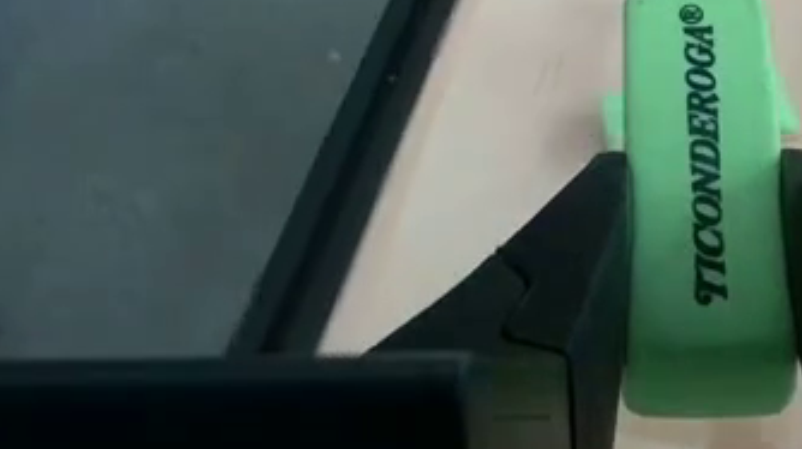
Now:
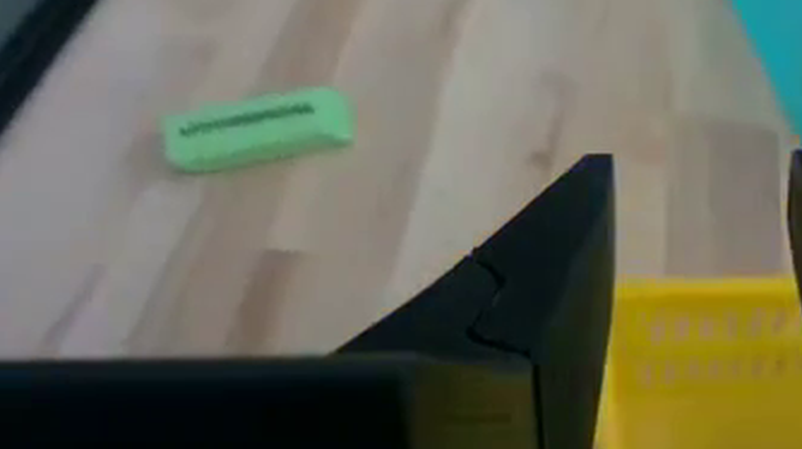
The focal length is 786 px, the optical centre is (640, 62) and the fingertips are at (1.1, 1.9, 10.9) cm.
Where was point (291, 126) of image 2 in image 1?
[729, 109]
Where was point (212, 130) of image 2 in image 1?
[642, 109]
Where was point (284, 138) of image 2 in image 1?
[723, 123]
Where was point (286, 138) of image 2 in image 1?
[726, 124]
